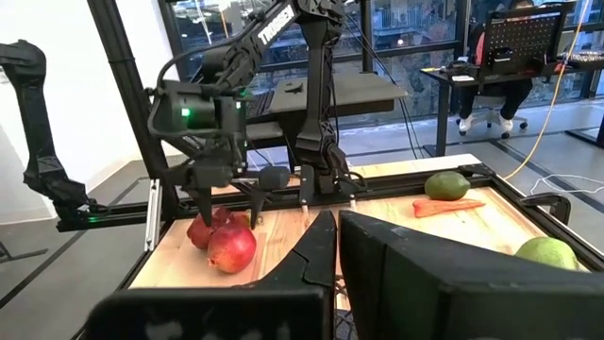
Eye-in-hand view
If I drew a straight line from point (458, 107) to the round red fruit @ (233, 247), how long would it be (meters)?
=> I'd say 3.463 meters.
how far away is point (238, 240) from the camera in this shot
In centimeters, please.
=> Looks like 50.3 centimeters.
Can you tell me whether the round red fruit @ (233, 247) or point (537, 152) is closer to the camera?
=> The round red fruit @ (233, 247) is closer.
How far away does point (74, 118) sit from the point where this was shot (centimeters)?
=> Roughly 268.4 centimeters from the viewpoint.
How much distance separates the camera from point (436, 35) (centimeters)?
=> Roughly 334.1 centimeters from the viewpoint.
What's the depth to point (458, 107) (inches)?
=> Point (458, 107) sits about 131.9 inches away.
